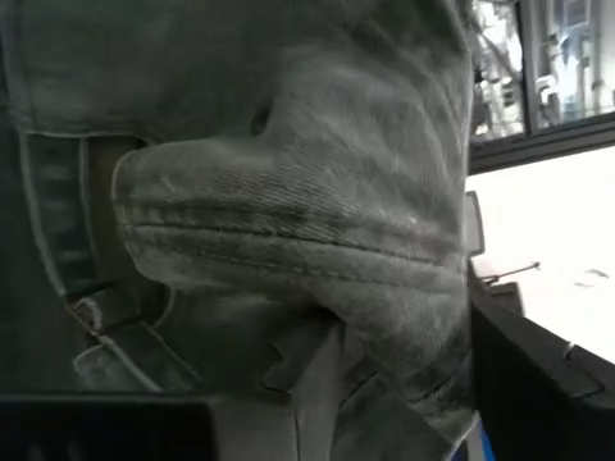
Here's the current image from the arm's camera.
Q1. From the camera, how far is point 545,215? Roughly is fine.
A1. Around 3.0 m.

Q2. From point 545,215, how far is point 550,315? Roughly is fine.
A2. Around 0.8 m.

Q3. Camera distance of point 550,315? Roughly is fine.
A3. Around 3.0 m.

